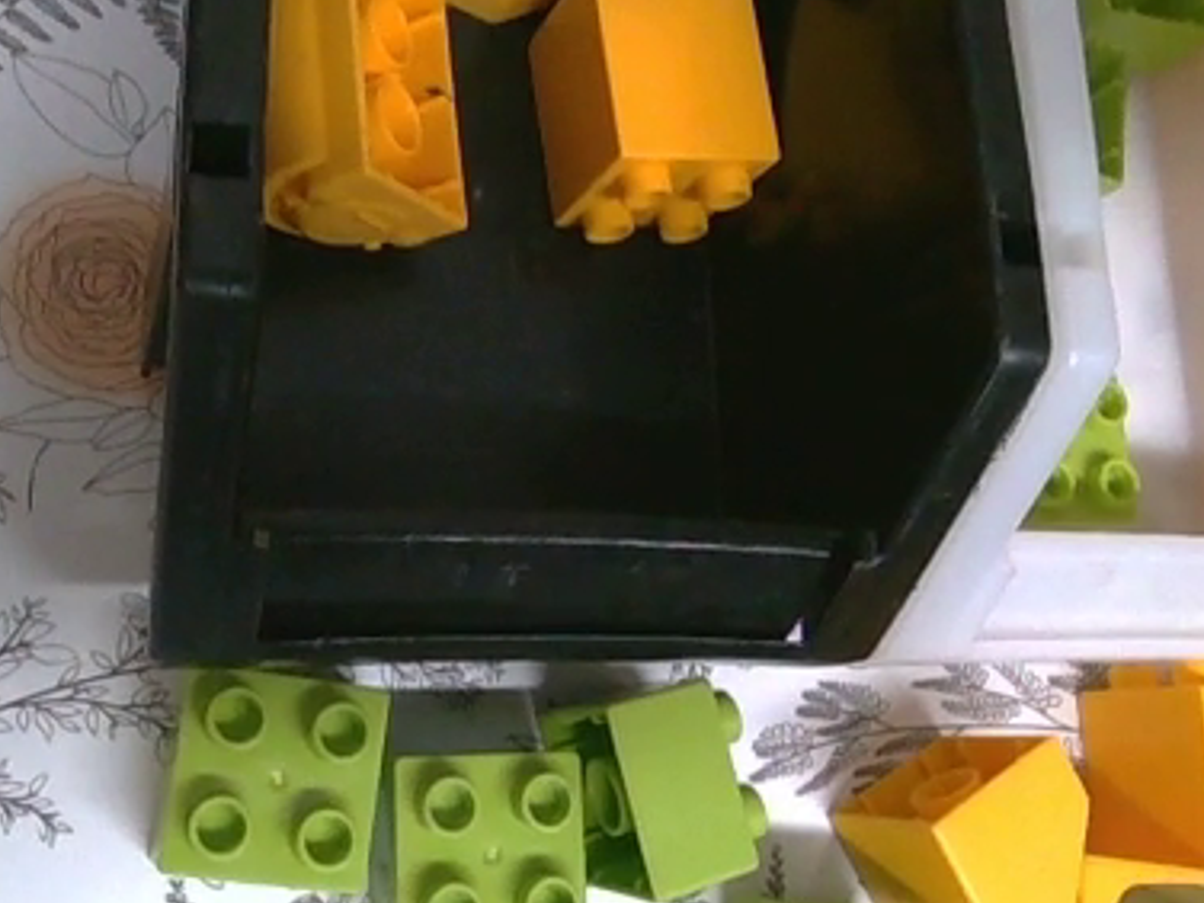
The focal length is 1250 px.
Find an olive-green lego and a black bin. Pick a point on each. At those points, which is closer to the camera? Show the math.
Olive-green lego: pixel (276, 750), depth: about 19.0 cm
Black bin: pixel (497, 443), depth: about 22.9 cm
Comparison: 19.0 < 22.9
Closer to the camera: olive-green lego
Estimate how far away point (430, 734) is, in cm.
21.7
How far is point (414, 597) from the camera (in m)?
0.18
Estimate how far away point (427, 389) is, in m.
0.23
